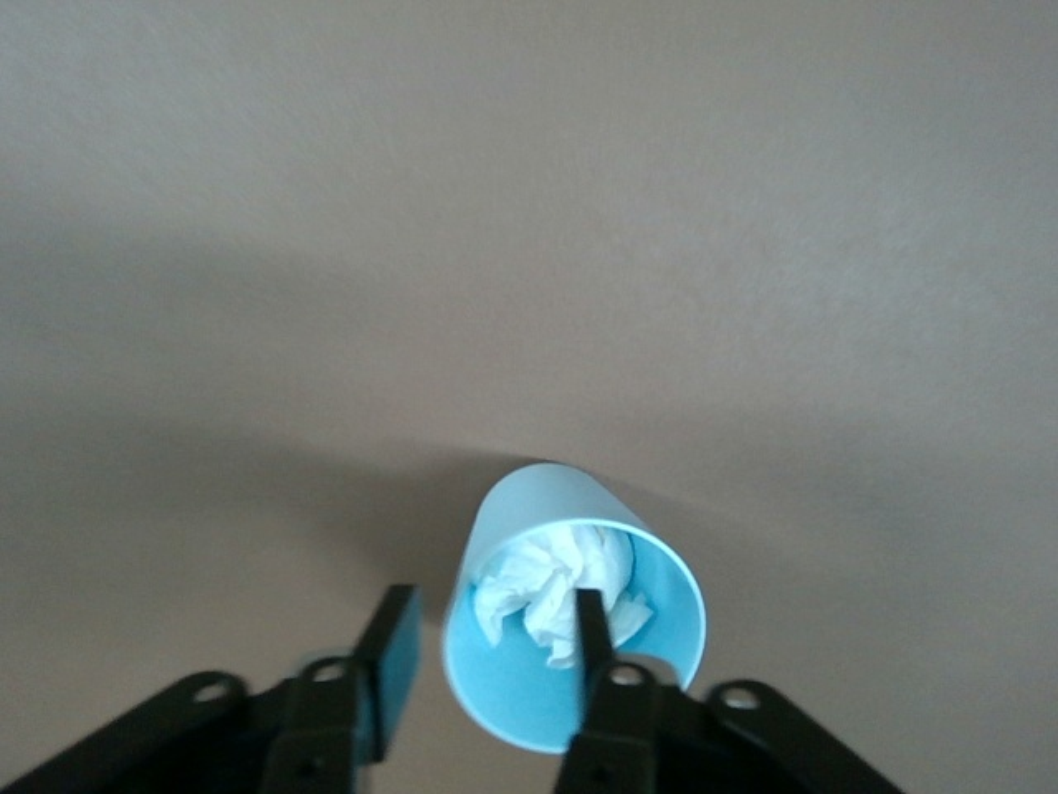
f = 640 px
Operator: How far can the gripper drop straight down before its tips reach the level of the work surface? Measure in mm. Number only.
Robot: 95
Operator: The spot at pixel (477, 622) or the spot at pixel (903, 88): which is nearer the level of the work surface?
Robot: spot at pixel (903, 88)
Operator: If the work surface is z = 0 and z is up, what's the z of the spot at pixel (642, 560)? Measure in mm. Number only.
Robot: 37
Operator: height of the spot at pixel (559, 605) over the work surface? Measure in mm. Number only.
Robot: 52
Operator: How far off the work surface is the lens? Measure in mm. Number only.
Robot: 244
